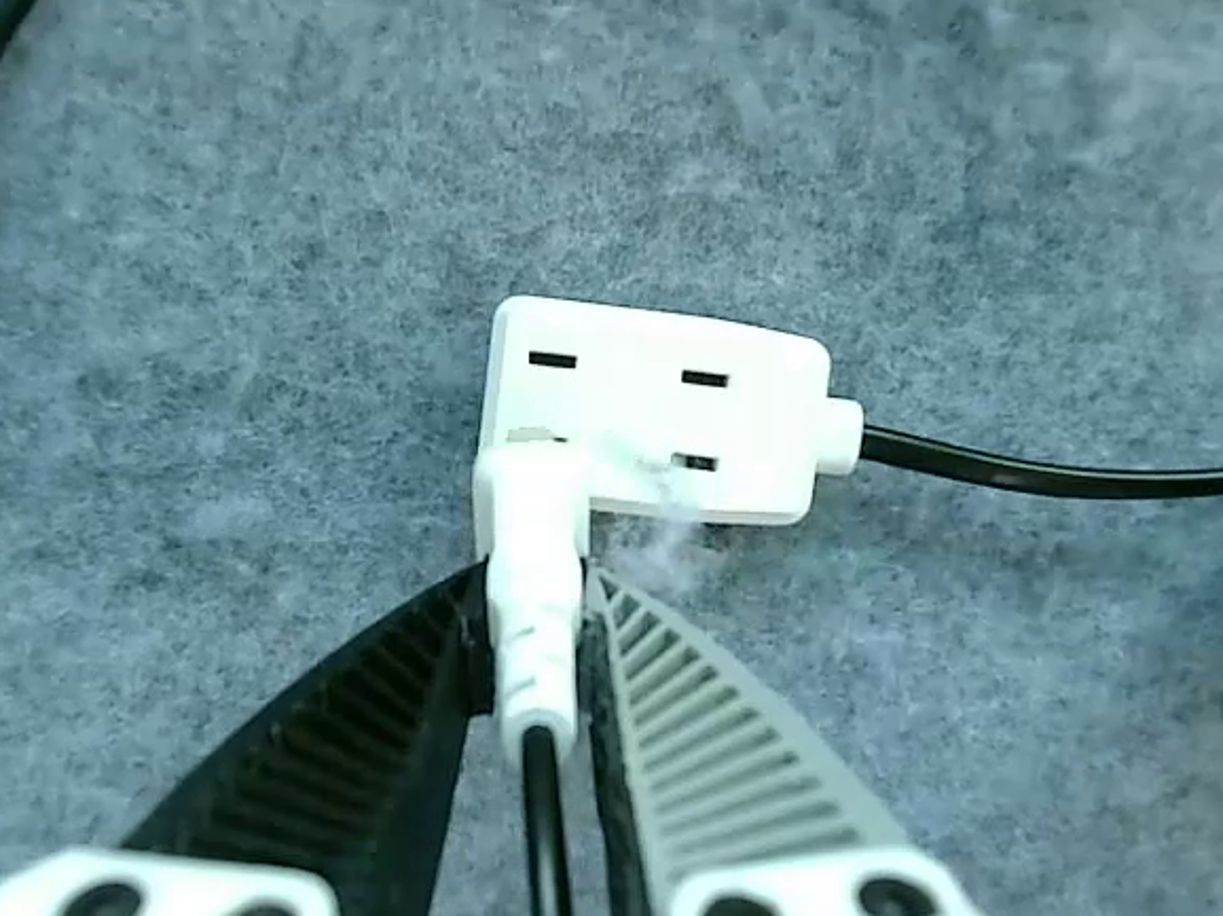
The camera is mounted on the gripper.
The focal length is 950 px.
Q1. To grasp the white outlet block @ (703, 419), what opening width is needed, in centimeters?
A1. Roughly 2.9 cm.

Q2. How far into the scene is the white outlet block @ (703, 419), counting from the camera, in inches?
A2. About 5.5 in.

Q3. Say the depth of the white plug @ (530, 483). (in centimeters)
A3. Approximately 12.4 cm.

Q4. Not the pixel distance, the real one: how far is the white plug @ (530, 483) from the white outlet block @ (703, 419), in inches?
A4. Straight line: 1.2 in.

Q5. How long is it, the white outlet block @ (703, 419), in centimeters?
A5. Somewhere around 5.7 cm.

